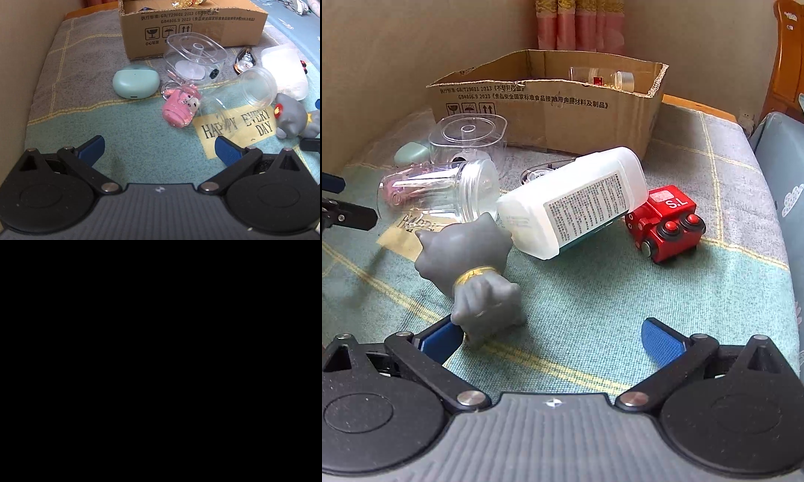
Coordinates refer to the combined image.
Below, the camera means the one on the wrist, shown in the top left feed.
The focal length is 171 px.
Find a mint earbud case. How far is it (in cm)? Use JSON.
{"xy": [136, 84], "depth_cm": 20.1}
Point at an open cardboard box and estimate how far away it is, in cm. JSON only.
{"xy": [203, 26], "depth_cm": 23.2}
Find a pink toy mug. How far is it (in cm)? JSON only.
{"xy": [181, 107], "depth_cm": 17.7}
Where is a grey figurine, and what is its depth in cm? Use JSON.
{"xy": [298, 116], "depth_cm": 14.3}
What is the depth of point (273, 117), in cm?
19.4
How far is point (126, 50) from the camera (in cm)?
23.9
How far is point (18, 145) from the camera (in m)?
0.15
